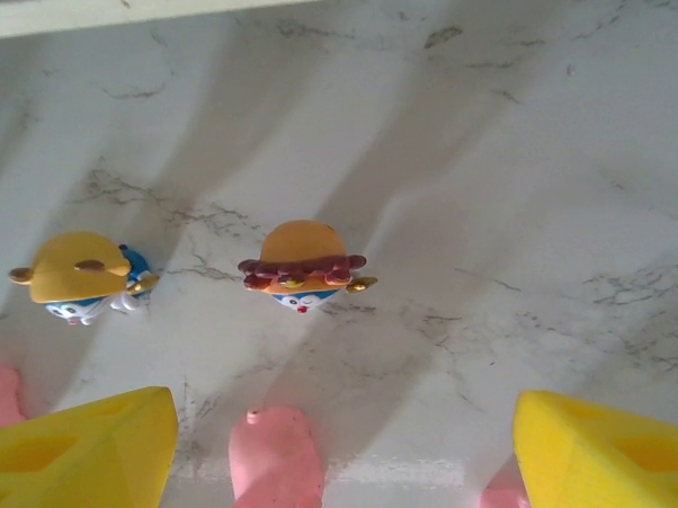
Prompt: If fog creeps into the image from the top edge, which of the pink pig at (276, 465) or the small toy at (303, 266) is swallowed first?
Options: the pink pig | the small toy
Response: the small toy

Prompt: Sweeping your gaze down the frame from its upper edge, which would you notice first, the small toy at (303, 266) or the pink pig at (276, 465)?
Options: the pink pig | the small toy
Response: the small toy

